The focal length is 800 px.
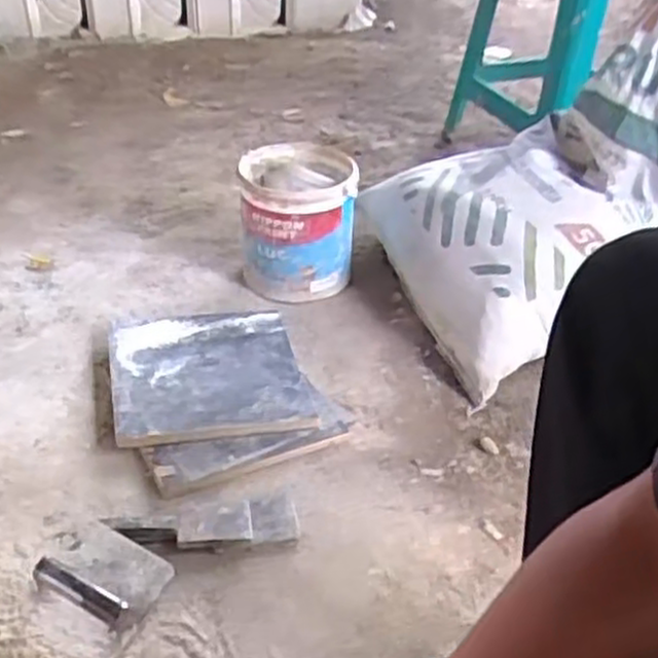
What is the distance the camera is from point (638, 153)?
1132 mm

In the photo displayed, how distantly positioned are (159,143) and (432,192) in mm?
711

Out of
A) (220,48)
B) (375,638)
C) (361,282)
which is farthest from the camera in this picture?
(220,48)

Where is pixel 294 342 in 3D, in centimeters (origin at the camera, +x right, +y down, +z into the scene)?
(-4.9, 2.0, 113.8)

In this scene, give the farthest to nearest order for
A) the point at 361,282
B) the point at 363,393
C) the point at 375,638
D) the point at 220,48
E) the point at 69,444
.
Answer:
the point at 220,48
the point at 361,282
the point at 363,393
the point at 69,444
the point at 375,638

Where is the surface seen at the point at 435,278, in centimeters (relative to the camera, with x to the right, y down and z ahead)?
(15.3, -7.3, 114.8)

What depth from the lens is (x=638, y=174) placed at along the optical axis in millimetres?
1154

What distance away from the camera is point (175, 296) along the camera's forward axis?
1.205m

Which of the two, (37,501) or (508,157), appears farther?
(508,157)

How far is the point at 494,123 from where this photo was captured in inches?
75.02

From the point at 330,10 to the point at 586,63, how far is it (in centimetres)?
117.0

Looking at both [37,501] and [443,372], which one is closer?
[37,501]

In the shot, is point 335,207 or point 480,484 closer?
point 480,484

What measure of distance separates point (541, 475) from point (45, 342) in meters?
0.729

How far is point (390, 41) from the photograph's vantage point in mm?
2389

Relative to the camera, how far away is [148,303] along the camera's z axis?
119.2cm

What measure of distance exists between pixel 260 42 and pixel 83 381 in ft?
4.917

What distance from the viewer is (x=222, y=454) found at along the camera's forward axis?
946mm

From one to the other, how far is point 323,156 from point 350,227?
0.130 m

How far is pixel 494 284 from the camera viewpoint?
1.074 m

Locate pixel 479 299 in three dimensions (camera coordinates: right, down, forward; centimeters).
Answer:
(20.1, -3.9, 106.8)

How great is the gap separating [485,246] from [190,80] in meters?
1.067

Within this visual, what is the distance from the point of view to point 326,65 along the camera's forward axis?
2.114m
